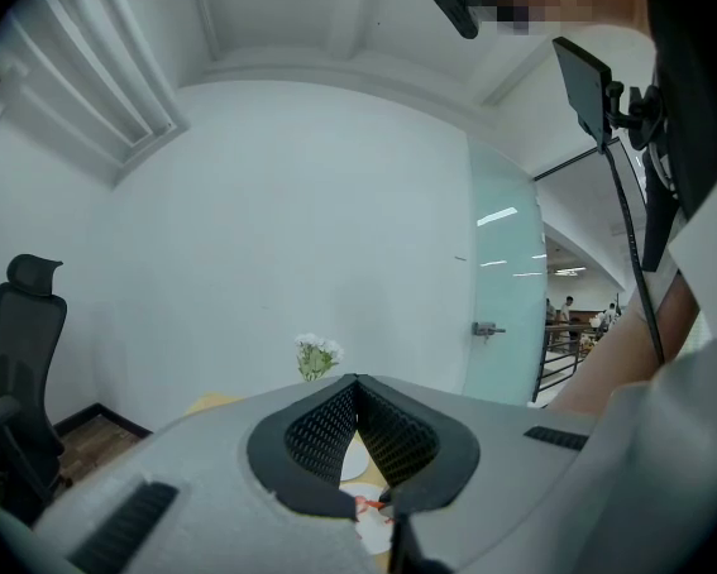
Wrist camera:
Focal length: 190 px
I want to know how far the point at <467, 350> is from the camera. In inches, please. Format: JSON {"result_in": 42}
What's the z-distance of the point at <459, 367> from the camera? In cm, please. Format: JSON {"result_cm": 106}
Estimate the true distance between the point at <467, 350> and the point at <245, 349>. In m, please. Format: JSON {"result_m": 1.25}
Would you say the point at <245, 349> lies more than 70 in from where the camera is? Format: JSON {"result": false}
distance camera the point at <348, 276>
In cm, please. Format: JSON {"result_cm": 95}
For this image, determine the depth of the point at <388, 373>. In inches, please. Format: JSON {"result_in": 38}
